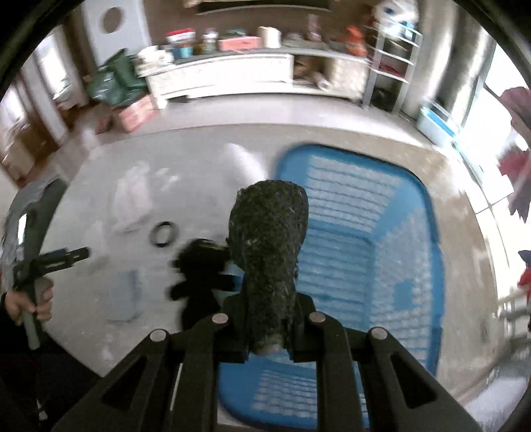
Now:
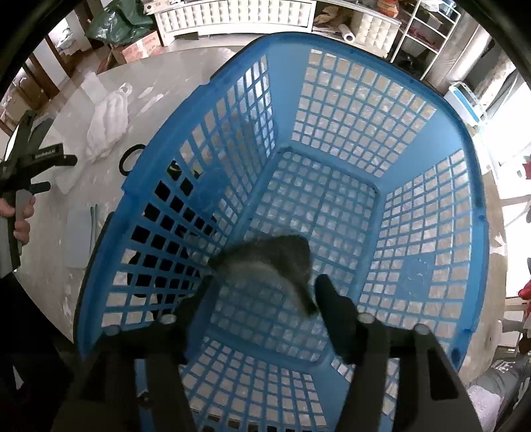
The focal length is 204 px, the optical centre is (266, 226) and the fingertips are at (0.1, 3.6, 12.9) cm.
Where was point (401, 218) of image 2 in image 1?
[388, 259]
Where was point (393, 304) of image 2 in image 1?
[392, 319]
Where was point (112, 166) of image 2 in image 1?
[144, 238]
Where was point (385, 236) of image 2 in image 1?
[379, 272]
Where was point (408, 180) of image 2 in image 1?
[388, 231]
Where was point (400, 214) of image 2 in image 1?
[386, 256]
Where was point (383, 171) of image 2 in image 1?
[370, 228]
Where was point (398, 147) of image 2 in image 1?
[379, 209]
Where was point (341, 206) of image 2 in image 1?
[345, 258]
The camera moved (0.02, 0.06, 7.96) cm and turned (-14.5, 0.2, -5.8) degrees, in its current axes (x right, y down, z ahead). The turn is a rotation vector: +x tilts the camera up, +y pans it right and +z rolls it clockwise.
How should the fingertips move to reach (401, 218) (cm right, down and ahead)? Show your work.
Same point in image 1: (388, 259)
Lens distortion: too large to triangulate
Estimated depth ~ 16.3 cm
Right of the camera ~ 12.8 cm
Down from the camera ~ -0.7 cm
From the fingertips = (right, down, depth) - fingertips = (12.8, -0.7, 16.3) - (0.1, 3.6, 12.9) = (12.7, -4.3, 3.4) cm
If I closed now, would that point be between the fingertips? no
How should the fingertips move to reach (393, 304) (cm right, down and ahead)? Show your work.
Same point in image 1: (392, 319)
Lens distortion: too large to triangulate
Estimated depth ~ 14.8 cm
Right of the camera ~ 11.5 cm
Down from the camera ~ 7.1 cm
From the fingertips = (right, down, depth) - fingertips = (11.5, 7.1, 14.8) - (0.1, 3.6, 12.9) = (11.4, 3.5, 1.9) cm
If I closed now, would that point be between the fingertips? no
